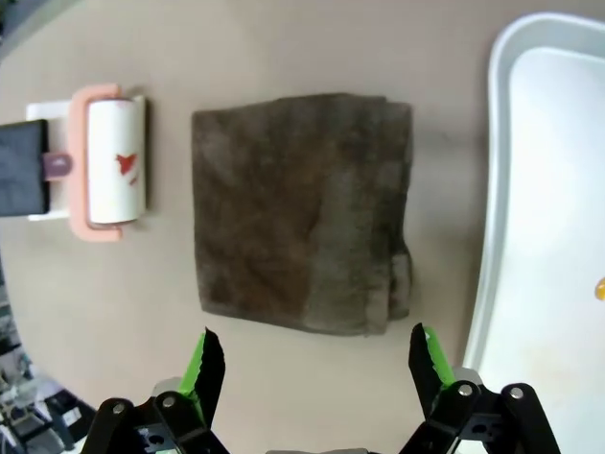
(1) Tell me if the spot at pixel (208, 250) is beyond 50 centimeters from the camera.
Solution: No
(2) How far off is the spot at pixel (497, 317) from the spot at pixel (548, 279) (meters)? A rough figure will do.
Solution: 0.04 meters
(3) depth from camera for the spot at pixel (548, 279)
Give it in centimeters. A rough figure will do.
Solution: 19 centimeters
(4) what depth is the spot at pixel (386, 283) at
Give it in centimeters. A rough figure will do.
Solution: 22 centimeters
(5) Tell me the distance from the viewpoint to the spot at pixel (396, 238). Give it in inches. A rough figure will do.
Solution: 9 inches
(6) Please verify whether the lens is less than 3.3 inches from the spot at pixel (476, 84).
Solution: No
